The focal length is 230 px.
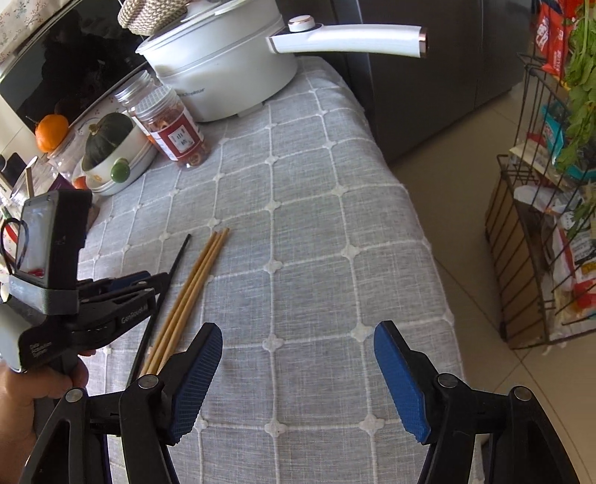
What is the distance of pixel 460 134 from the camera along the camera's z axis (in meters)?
0.66

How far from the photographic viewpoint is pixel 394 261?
21.9cm

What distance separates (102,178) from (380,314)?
447 millimetres

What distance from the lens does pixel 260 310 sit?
0.767ft

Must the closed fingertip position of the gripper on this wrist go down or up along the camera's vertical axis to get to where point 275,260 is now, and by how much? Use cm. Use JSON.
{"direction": "up", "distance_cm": 2.8}

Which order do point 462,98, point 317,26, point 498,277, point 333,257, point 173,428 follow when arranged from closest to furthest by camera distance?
point 173,428 < point 333,257 < point 317,26 < point 498,277 < point 462,98

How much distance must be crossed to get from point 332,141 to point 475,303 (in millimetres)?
413

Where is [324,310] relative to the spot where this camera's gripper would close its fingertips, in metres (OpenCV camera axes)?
(0.019, 0.012, 0.088)

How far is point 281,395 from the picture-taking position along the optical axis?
0.629 ft

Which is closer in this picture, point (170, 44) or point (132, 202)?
point (170, 44)

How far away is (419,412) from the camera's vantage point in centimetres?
6.4

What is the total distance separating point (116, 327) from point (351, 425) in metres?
0.17

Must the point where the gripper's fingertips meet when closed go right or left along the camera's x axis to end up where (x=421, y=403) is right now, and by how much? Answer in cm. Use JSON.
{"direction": "right", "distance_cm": 3.5}

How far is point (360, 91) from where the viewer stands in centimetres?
46.4

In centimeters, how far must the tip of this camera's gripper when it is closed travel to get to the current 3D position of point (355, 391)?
9.1

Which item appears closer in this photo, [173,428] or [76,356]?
[173,428]

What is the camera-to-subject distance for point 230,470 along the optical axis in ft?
0.54

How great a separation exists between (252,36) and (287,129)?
14.7cm

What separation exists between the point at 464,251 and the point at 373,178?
370 millimetres

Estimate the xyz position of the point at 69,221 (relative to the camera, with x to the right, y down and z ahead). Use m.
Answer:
(-0.141, -0.018, 0.123)

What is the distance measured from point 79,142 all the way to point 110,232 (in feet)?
0.88

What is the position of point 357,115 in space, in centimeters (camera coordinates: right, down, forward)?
(7.8, -18.1, 33.1)

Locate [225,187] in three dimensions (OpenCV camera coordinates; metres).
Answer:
(-0.091, -0.077, 0.323)

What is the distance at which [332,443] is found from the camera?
162mm

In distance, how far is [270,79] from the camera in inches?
13.95

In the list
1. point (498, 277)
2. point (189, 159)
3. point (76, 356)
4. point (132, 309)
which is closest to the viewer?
point (76, 356)
